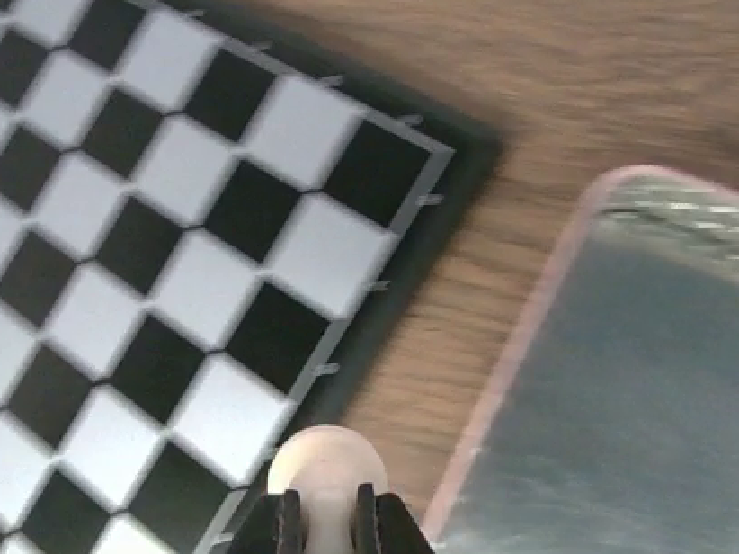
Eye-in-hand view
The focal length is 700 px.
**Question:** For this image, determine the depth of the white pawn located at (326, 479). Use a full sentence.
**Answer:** In camera coordinates, the white pawn located at (326, 479) has a depth of 97 mm.

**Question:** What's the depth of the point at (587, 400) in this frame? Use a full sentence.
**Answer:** The point at (587, 400) appears at a camera distance of 218 mm.

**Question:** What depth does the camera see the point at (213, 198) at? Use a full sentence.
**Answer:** The point at (213, 198) lies at roughly 243 mm from the camera.

